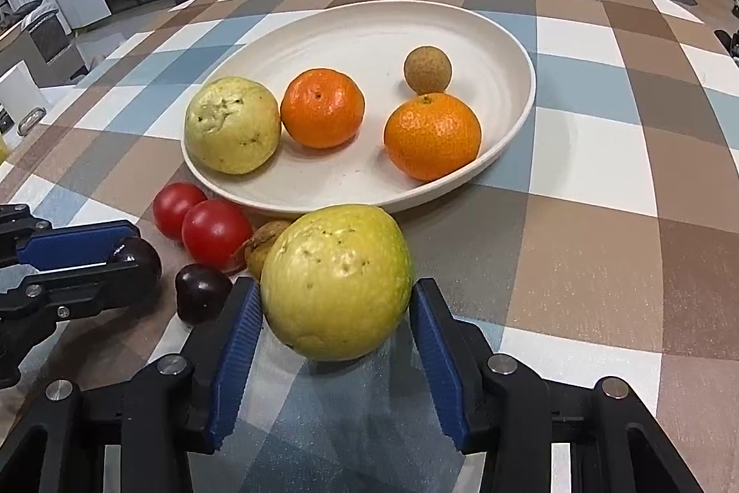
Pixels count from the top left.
Input: For this image, determine the depth of the red fruit at (175, 199). In millimeters, please. Digits only.
Output: 174
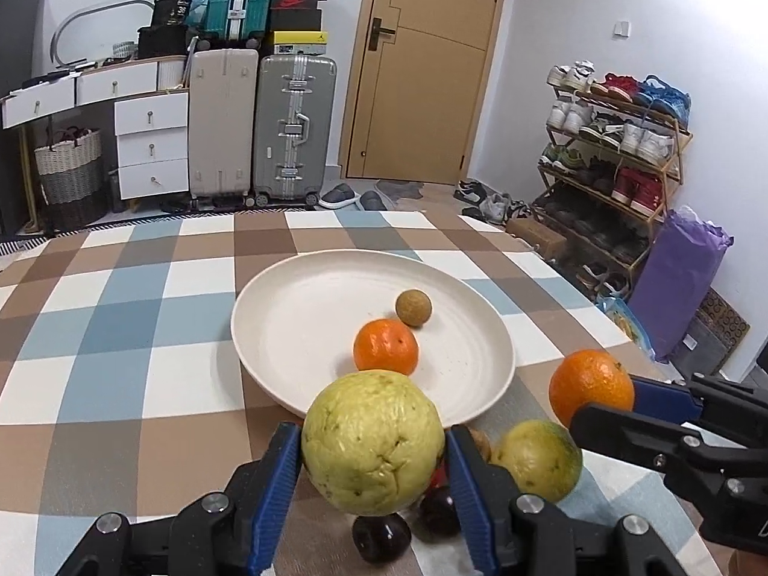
Input: For this image, determine the depth of the white plate. In millimeters, please. Digits only.
Output: 280
